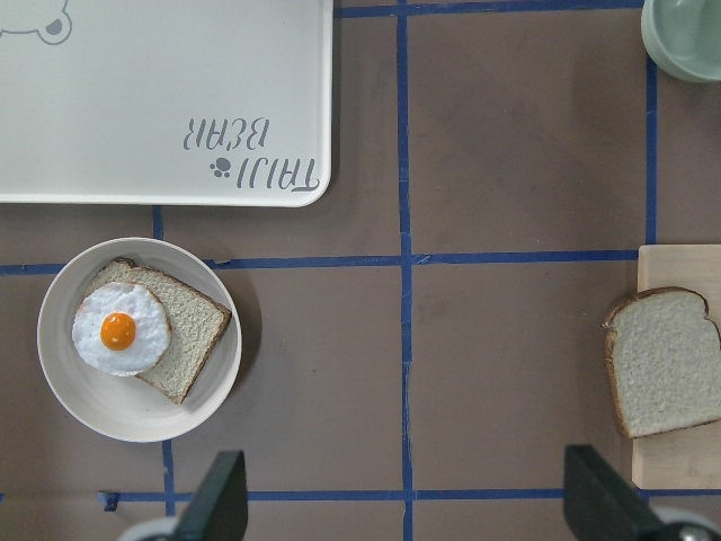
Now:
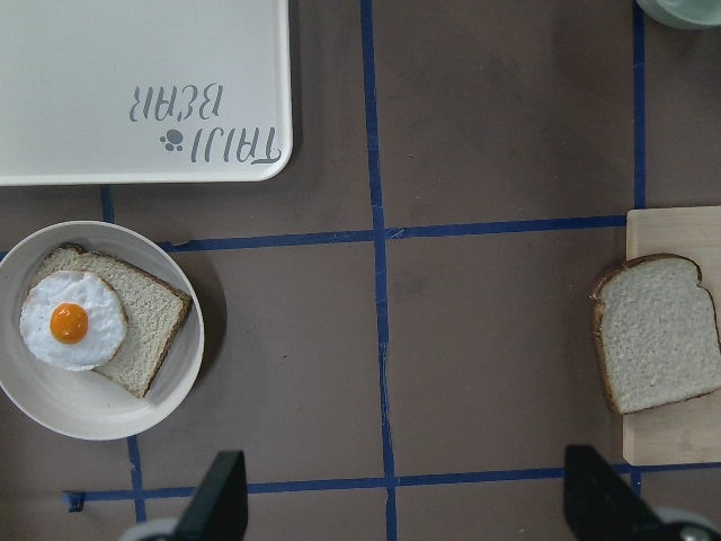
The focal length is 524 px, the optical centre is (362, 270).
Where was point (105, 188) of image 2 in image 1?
[157, 209]
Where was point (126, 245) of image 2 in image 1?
[174, 261]
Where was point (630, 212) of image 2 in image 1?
[641, 247]
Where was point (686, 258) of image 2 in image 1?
[694, 292]
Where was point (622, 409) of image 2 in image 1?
[632, 433]
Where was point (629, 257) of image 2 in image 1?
[640, 289]
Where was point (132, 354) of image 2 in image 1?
[173, 362]
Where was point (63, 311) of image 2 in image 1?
[113, 320]
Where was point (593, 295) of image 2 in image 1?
[605, 324]
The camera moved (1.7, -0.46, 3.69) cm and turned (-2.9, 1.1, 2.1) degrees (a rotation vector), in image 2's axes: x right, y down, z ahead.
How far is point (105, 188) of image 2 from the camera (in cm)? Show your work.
In image 1: (157, 209)
Lens distortion: small
With the camera's turn undone = (157, 209) rotated by (2.9, -1.1, -2.1) degrees = (141, 189)
Shift in x = 141 - 105 = 36 px
Pixels from centre = 141 - 362 = -221 px
Depth = (focal length × move right - pixels from centre × move ahead) / shift = (524 × 1.7 - (-221) × 3.69) / 36 = (890.8 - (-815.49)) / 36 = 1706.29 / 36 = 47.4 cm
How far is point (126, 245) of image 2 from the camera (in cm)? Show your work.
In image 1: (174, 261)
Lens distortion: small
With the camera's turn undone = (174, 261) rotated by (2.9, -1.1, -2.1) degrees = (162, 241)
Shift in x = 162 - 126 = 36 px
Pixels from centre = 162 - 362 = -200 px
Depth = (focal length × move right - pixels from centre × move ahead) / shift = (524 × 1.7 - (-200) × 3.69) / 36 = (890.8 - (-738)) / 36 = 1628.8 / 36 = 45.2 cm
